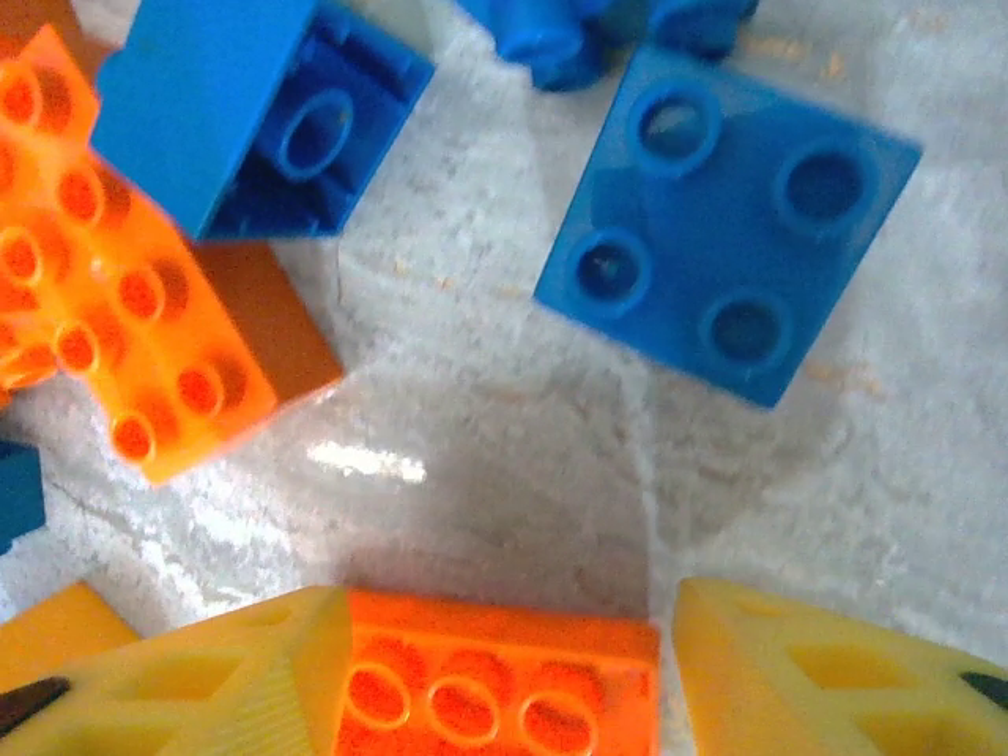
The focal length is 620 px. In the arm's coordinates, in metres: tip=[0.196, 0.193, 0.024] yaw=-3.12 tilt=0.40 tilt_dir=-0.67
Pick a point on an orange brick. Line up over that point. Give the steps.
Orange brick: pixel (489, 693)
Spot straight below the gripper: (535, 570)
Offset right in the picture: about -0.004 m
Offset up in the picture: about -0.015 m
Picture right, in the arm's axes = (cos(yaw), sin(yaw)) = (cos(-3.12), sin(-3.12)) = (-1.000, -0.022)
Picture up, in the arm's axes = (-sin(yaw), cos(yaw)) = (0.022, -1.000)
Move = offset right * picture right + offset up * picture up = -0.004 * (-1.000, -0.022) + (-0.015) * (0.022, -1.000) = (0.004, 0.015) m
Target = tip + move = (0.196, 0.193) + (0.004, 0.015) = (0.200, 0.208) m
Distance to move = sqrt(0.004^2 + 0.015^2) = 0.016 m
Lined up already (within 0.02 m)? 0.016 < 0.02, so yes
